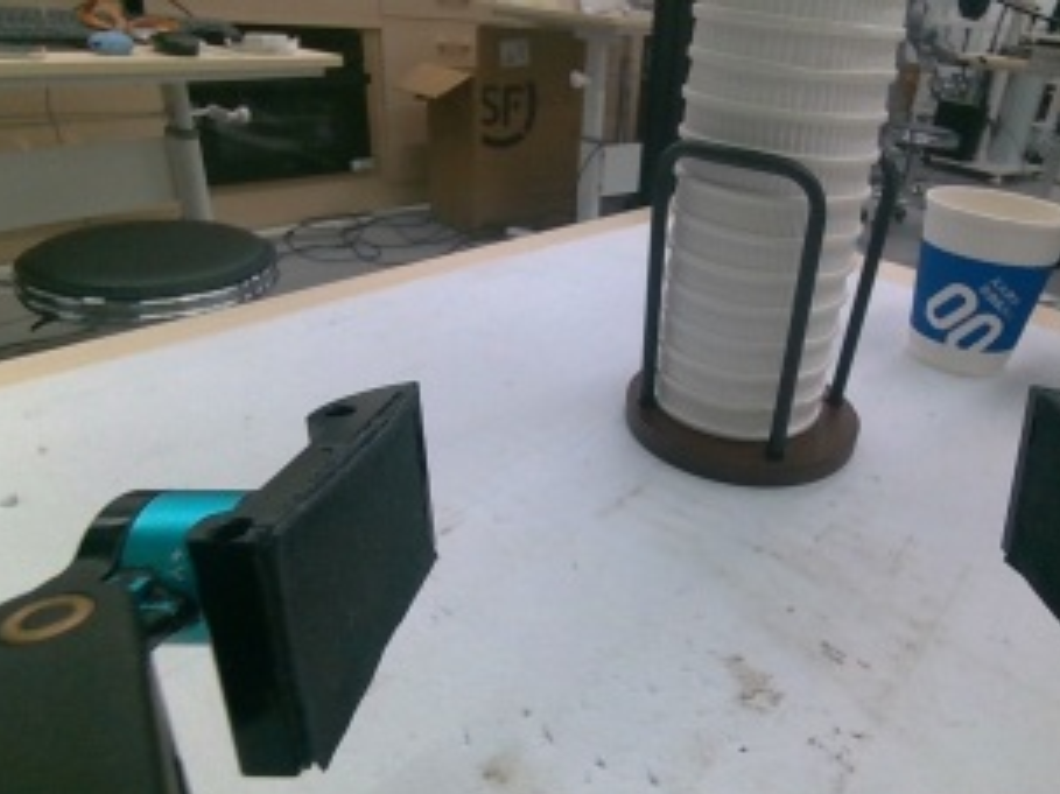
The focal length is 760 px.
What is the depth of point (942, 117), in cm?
408.6
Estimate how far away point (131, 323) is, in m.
0.957
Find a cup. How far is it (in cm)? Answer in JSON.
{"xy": [998, 232], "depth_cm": 38.6}
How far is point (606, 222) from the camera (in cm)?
65.9
